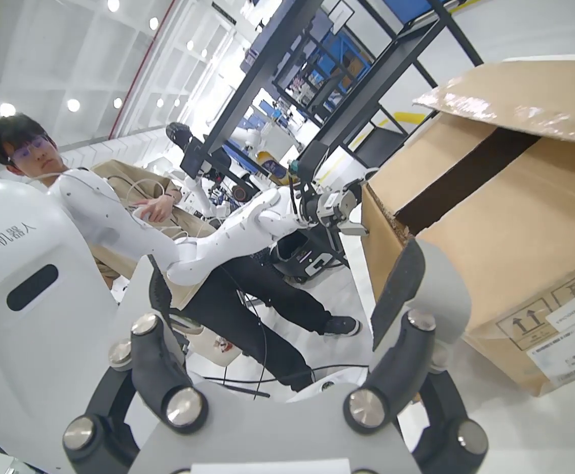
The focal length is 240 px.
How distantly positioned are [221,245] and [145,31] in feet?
17.537

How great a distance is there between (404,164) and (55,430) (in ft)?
1.838

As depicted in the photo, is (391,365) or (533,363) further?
(533,363)

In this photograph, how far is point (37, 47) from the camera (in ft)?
8.693

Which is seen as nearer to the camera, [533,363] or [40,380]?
[533,363]

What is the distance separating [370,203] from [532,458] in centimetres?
31.9

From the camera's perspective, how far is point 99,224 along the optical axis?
0.472 metres

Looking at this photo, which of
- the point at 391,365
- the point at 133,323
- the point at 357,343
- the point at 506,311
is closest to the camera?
the point at 391,365

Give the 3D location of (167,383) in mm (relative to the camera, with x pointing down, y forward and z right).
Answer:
(39, 64, -31)

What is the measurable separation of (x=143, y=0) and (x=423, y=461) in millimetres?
5504

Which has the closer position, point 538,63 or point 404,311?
point 404,311

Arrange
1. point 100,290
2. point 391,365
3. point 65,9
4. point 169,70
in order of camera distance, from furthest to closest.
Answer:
1. point 169,70
2. point 65,9
3. point 100,290
4. point 391,365

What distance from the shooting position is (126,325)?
8.5 centimetres

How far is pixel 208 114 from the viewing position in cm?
510.5

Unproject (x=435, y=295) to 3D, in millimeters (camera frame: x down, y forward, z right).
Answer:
(19, 76, 46)

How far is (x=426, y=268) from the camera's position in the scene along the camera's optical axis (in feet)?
0.260

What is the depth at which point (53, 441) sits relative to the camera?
26.5 cm

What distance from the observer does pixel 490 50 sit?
157.4 centimetres

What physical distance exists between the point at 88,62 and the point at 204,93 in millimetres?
2027

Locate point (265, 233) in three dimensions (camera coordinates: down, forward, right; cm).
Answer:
(0.0, 57.5, -5.2)

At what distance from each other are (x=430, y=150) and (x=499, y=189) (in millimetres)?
130

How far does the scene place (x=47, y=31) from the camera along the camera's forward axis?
262.8 centimetres

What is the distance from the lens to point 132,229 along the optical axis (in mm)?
520
